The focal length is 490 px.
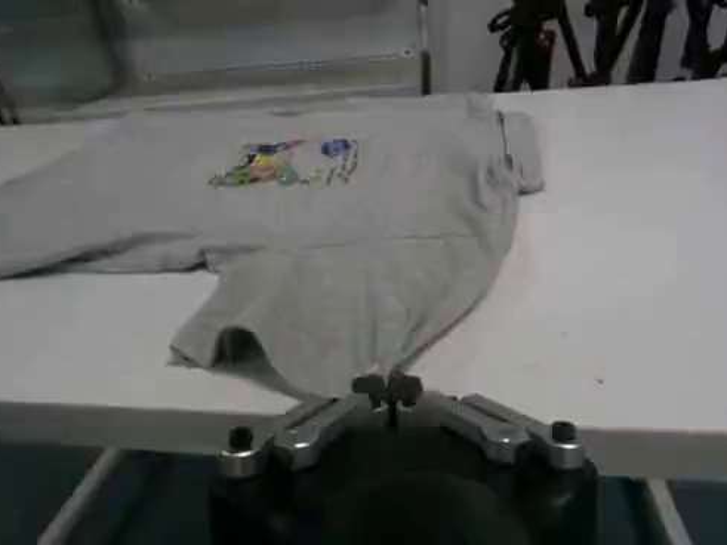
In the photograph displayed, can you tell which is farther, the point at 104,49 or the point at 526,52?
the point at 104,49

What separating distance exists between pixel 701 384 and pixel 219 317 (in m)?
0.239

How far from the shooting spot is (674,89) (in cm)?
55.6

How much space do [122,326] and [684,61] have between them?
1.360 meters

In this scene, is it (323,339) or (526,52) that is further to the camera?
(526,52)

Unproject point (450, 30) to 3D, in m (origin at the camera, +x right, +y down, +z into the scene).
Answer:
(0.234, -0.646, 1.313)

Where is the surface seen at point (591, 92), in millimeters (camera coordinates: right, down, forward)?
(270, -212, 574)

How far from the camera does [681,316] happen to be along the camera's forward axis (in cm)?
24.3

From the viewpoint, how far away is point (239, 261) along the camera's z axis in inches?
12.79

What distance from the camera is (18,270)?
0.340m

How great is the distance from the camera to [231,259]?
32.8cm

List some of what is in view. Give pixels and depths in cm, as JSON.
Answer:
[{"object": "shirt", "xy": [341, 239], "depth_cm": 33.6}]

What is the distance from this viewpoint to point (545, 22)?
104.2 centimetres

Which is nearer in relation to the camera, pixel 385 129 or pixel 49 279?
pixel 49 279

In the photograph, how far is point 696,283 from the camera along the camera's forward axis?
26.3 cm

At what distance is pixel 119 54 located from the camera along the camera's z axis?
1.467m

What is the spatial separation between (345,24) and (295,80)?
346 millimetres

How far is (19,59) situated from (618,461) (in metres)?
1.425
